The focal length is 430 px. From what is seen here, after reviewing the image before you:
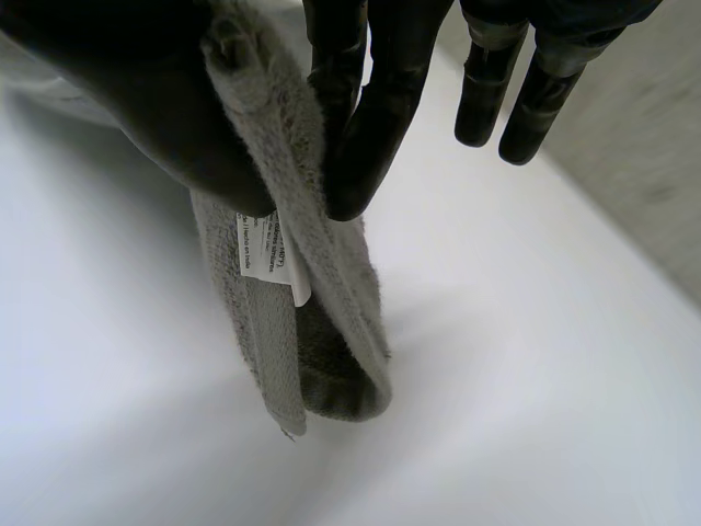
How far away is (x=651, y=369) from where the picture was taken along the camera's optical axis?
0.44 m

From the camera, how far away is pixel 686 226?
0.56 meters

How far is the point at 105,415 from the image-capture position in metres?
0.27

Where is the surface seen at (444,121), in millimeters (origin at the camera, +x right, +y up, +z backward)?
(134, 190, -592)

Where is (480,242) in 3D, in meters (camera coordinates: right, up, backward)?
(0.141, 0.018, -0.457)

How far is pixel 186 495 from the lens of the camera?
261 mm

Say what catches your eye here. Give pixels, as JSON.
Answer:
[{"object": "small white label", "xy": [264, 247]}]

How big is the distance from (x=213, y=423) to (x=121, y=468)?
58mm

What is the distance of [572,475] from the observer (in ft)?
1.10

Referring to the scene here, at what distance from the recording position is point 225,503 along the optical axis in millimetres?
263

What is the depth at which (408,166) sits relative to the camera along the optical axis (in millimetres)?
489

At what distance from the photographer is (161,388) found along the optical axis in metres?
0.29

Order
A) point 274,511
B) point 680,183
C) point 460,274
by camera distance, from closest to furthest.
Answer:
point 274,511
point 460,274
point 680,183

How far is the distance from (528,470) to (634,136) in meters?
0.49

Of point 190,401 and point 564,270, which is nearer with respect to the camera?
point 190,401

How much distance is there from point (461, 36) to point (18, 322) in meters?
0.77

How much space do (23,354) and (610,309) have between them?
0.55 meters

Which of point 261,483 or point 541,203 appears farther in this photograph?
point 541,203
